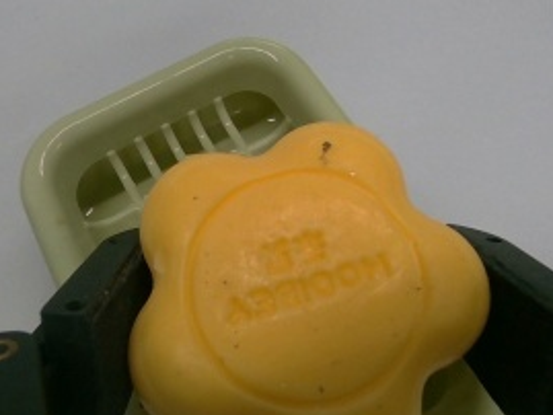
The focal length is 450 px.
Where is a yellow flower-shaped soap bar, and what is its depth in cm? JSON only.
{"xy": [319, 303], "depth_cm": 6.3}
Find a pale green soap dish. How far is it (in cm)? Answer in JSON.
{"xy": [239, 93], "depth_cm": 13.1}
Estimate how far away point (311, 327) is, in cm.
6.3
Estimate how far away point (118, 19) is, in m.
0.17
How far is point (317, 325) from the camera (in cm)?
6.3
